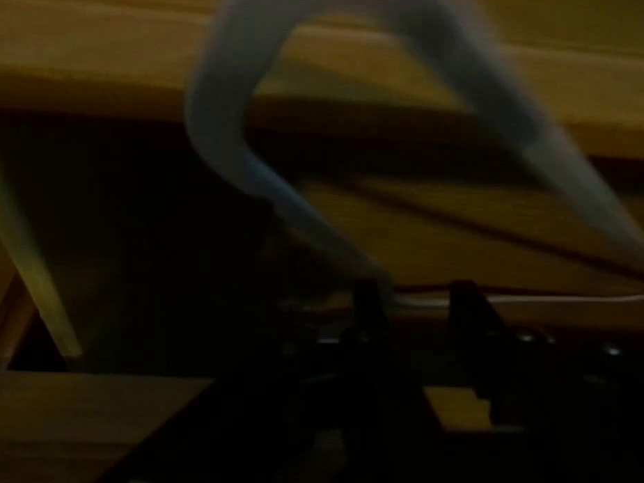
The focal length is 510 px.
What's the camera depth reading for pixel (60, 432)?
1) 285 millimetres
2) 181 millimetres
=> 2)
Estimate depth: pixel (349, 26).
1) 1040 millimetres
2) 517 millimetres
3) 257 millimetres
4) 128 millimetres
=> 4)
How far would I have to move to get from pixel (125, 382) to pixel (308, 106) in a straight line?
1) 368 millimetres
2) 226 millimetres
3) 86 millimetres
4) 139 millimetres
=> 4)
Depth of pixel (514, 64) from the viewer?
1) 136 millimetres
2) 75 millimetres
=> 1)
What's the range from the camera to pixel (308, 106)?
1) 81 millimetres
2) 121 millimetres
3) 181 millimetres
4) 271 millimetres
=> 2)
